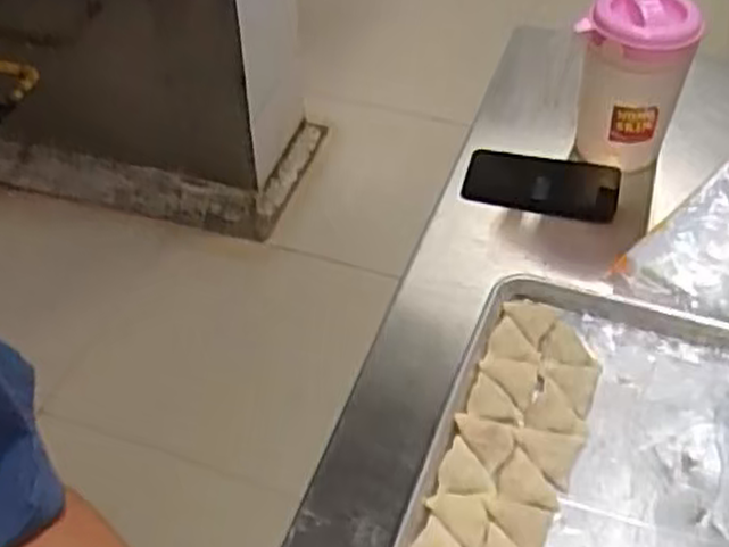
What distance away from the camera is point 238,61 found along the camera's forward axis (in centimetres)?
203.5

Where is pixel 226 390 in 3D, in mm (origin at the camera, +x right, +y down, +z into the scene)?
(-351, 298, 2222)

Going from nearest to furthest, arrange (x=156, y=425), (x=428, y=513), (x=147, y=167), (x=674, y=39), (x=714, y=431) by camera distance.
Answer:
1. (x=428, y=513)
2. (x=714, y=431)
3. (x=674, y=39)
4. (x=156, y=425)
5. (x=147, y=167)

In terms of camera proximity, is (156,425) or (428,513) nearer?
(428,513)

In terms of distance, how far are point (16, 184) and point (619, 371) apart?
7.446 feet

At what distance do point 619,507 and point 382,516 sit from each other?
0.643 feet

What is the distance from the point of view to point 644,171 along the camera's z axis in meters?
1.052

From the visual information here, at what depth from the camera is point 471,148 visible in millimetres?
1075

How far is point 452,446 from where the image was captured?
0.748 meters

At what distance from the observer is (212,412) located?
7.194ft

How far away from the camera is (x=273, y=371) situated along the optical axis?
2242mm

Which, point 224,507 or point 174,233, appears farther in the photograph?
point 174,233

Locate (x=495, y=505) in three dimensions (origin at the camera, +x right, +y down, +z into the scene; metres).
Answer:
(0.105, 0.186, 0.710)

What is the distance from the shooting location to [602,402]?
0.808m

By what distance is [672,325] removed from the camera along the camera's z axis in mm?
844

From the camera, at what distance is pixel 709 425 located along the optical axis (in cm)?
78.7

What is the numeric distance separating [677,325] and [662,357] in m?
0.035

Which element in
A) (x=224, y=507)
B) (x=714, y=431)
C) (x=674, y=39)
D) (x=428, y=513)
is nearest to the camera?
(x=428, y=513)

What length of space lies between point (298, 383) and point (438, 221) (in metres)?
1.245

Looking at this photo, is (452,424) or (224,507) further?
(224,507)

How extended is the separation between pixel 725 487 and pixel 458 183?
18.38 inches

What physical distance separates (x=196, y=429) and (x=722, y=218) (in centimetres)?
152.8

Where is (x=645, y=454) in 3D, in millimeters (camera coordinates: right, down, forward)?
(243, 157, 770)
